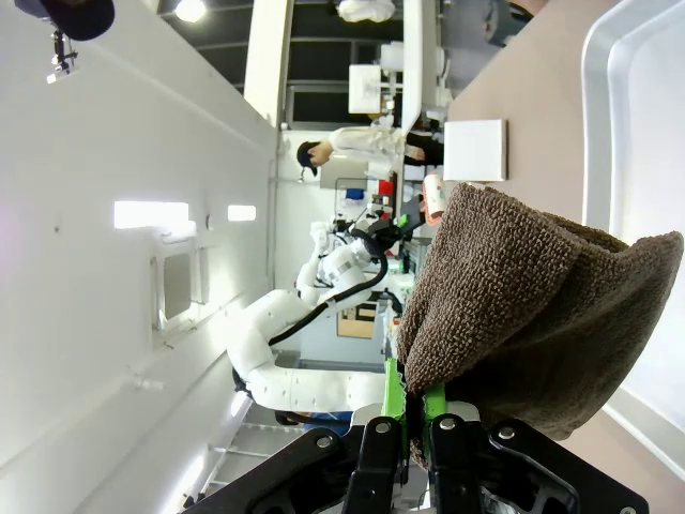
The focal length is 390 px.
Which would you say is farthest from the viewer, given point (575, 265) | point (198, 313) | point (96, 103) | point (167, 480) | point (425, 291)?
point (198, 313)

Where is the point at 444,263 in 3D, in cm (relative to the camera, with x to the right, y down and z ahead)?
(3.1, -0.1, 11.0)

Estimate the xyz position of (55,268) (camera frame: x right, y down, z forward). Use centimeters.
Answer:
(-139.3, -0.2, 158.8)

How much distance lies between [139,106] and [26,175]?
1102mm

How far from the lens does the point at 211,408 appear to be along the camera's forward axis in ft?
11.568

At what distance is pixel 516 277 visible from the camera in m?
0.096

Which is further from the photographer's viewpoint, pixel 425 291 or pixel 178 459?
pixel 178 459

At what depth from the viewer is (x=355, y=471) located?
83 mm

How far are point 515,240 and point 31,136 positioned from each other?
78.98 inches

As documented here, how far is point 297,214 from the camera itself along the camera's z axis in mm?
5210

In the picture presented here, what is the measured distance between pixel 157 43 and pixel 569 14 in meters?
2.832

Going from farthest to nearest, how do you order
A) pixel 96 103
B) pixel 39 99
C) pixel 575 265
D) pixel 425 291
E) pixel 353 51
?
pixel 353 51 → pixel 96 103 → pixel 39 99 → pixel 425 291 → pixel 575 265

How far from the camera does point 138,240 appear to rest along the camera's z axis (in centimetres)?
237.3

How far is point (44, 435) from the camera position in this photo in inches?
55.04

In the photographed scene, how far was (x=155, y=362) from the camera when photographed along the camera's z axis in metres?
2.577

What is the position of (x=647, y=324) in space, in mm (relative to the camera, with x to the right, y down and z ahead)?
(108, 20, 104)

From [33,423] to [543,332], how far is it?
2062 mm

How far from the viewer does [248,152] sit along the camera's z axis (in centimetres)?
444.4

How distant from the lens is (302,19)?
4.703 metres

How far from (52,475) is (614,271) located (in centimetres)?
224.7

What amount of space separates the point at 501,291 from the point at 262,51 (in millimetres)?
5388

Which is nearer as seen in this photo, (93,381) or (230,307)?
(93,381)
